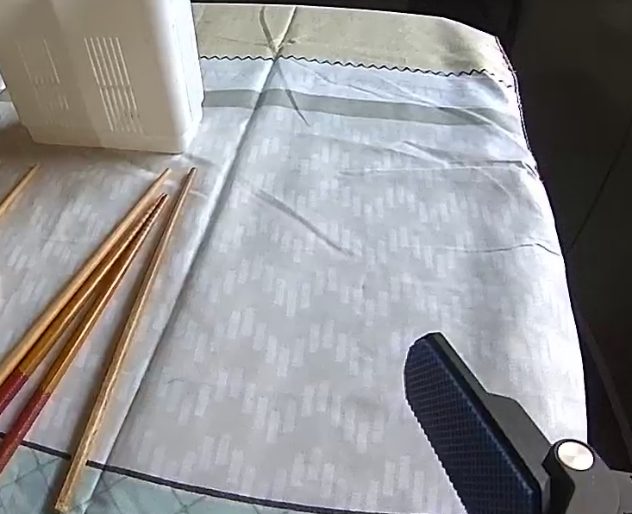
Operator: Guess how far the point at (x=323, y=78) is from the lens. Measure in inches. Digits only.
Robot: 16.3
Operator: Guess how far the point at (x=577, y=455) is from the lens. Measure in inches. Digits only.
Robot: 3.1
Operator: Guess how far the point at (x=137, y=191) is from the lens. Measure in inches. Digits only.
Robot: 13.0
